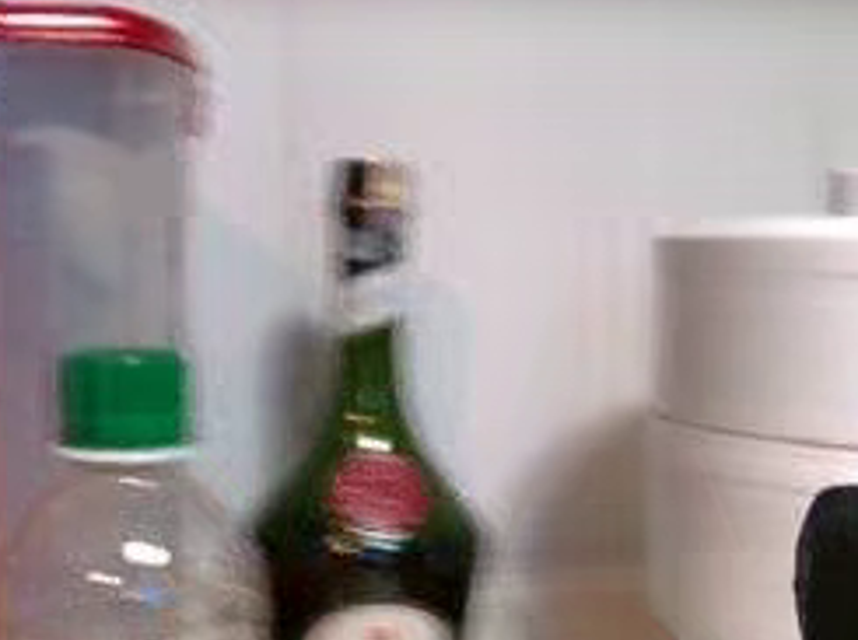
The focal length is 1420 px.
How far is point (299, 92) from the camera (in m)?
0.64
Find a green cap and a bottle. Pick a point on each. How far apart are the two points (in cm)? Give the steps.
Green cap: at (117, 400), depth ~ 28.7 cm
Bottle: at (365, 540), depth ~ 55.5 cm
Difference in the image plane ~ 9.3 cm
Depth difference = 55.5 - 28.7 = 26.8 cm
Distance = sqrt(difference in the image plane**2 + depth difference**2) = sqrt(9.3**2 + 26.8**2) = 28.4 cm
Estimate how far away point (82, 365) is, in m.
0.29
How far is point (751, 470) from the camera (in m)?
0.49
